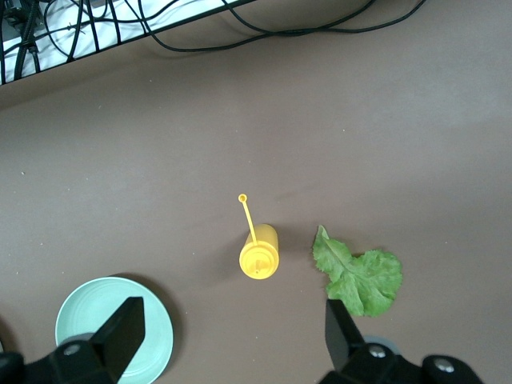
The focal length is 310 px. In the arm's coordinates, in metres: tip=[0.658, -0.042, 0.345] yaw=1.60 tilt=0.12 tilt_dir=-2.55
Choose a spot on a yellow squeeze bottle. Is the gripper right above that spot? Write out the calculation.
Yellow squeeze bottle: at (258, 254)
Where the gripper would land: (259, 239)
Gap right in the image ≈ 0.001 m
Gap up in the image ≈ -0.013 m
Image right, in the arm's axes = (cos(yaw), sin(yaw)) = (cos(1.60), sin(1.60)) = (-0.029, 1.000)
Image up, in the arm's axes = (-sin(yaw), cos(yaw)) = (-1.000, -0.029)
Move = gap right * image right + gap up * image up = 0.001 * (-0.029, 1.000) + (-0.013) * (-1.000, -0.029) = (0.013, 0.001) m
Target = tip + move = (0.658, -0.042) + (0.013, 0.001) = (0.671, -0.041) m
Length of the move = sqrt(0.013^2 + 0.001^2) = 0.013 m
Lined up (within 0.02 m)? 0.013 < 0.02, so yes
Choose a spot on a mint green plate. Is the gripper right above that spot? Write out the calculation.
Mint green plate: at (155, 341)
Where the gripper would land: (259, 239)
Gap right in the image ≈ -0.186 m
Gap up in the image ≈ -0.194 m
Image right, in the arm's axes = (cos(yaw), sin(yaw)) = (cos(1.60), sin(1.60)) = (-0.029, 1.000)
Image up, in the arm's axes = (-sin(yaw), cos(yaw)) = (-1.000, -0.029)
Move = gap right * image right + gap up * image up = -0.186 * (-0.029, 1.000) + (-0.194) * (-1.000, -0.029) = (0.199, -0.180) m
Target = tip + move = (0.658, -0.042) + (0.199, -0.180) = (0.857, -0.222) m
Length of the move = sqrt(0.199^2 + (-0.180)^2) = 0.268 m
Lined up (within 0.02 m)? 0.268 >= 0.02, so no
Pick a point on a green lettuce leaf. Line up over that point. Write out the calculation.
Green lettuce leaf: at (360, 277)
Where the gripper would land: (259, 239)
Gap right in the image ≈ 0.154 m
Gap up in the image ≈ -0.080 m
Image right, in the arm's axes = (cos(yaw), sin(yaw)) = (cos(1.60), sin(1.60)) = (-0.029, 1.000)
Image up, in the arm's axes = (-sin(yaw), cos(yaw)) = (-1.000, -0.029)
Move = gap right * image right + gap up * image up = 0.154 * (-0.029, 1.000) + (-0.080) * (-1.000, -0.029) = (0.076, 0.156) m
Target = tip + move = (0.658, -0.042) + (0.076, 0.156) = (0.734, 0.114) m
Length of the move = sqrt(0.076^2 + 0.156^2) = 0.174 m
Lined up to begin with (within 0.02 m)? 0.174 >= 0.02, so no
